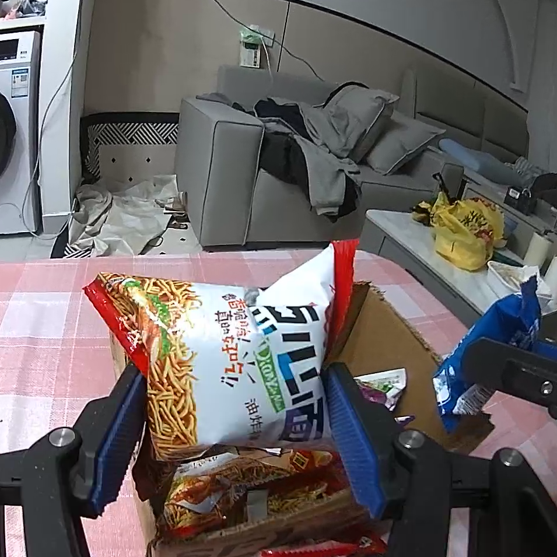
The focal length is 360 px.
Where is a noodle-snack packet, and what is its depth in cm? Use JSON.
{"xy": [229, 360], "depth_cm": 10.5}
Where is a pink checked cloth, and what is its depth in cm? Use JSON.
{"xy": [2, 354], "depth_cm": 35.5}
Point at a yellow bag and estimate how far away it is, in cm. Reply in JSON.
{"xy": [466, 228], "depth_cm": 98.8}
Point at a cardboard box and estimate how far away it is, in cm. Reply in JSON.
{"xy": [378, 341], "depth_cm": 33.5}
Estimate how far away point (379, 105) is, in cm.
190.0
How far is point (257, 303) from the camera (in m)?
0.118
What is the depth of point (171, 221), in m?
2.097
